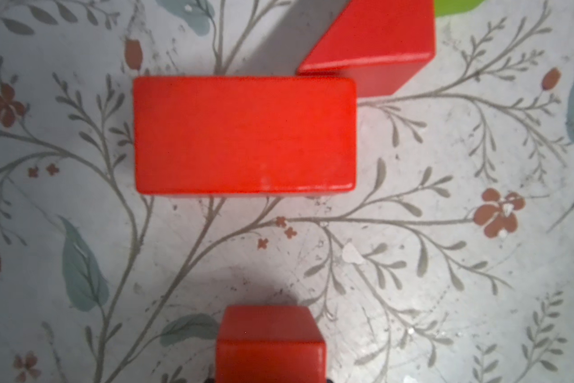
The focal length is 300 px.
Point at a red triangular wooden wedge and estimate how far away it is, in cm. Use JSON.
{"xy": [386, 24], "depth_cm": 8.1}
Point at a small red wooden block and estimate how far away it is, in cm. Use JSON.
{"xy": [269, 355], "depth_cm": 8.2}
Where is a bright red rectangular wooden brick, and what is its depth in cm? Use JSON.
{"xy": [243, 134], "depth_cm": 7.9}
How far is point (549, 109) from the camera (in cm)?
11.0
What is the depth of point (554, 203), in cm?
11.2
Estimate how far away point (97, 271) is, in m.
0.107
